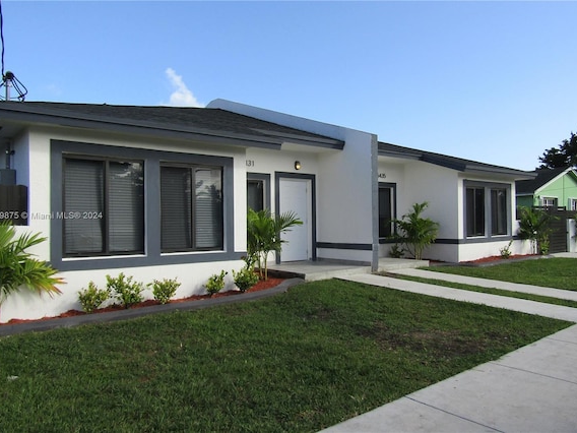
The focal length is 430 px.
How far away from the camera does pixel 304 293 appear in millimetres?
7703

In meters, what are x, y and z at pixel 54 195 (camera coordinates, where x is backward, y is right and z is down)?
(-6.51, -3.53, -0.31)

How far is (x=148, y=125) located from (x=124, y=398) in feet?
15.2

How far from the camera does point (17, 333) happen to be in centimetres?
550

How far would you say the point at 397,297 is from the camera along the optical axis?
25.2 ft

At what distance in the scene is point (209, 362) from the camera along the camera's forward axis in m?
4.57

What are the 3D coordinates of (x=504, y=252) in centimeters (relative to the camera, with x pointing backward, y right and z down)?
(-1435, 734, 123)

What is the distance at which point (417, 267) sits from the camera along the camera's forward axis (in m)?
11.4

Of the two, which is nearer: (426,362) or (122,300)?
(426,362)

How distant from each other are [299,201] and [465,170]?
508 centimetres

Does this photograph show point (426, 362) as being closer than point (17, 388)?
No

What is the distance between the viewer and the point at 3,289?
5.96 m

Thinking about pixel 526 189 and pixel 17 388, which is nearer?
pixel 17 388

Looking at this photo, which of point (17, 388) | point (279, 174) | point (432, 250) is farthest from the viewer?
point (432, 250)

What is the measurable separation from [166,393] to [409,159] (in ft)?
35.5

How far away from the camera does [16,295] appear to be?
6.11 meters

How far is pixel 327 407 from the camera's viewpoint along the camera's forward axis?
3.54m

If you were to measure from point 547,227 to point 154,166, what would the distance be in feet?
48.4

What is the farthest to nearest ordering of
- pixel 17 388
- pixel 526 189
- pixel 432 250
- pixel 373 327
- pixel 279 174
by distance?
1. pixel 526 189
2. pixel 432 250
3. pixel 279 174
4. pixel 373 327
5. pixel 17 388

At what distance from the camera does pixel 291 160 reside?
11.5 meters

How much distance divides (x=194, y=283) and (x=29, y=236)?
2737mm

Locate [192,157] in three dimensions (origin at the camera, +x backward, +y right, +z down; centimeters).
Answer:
(-790, -177, -110)

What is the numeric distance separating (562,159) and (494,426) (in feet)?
172
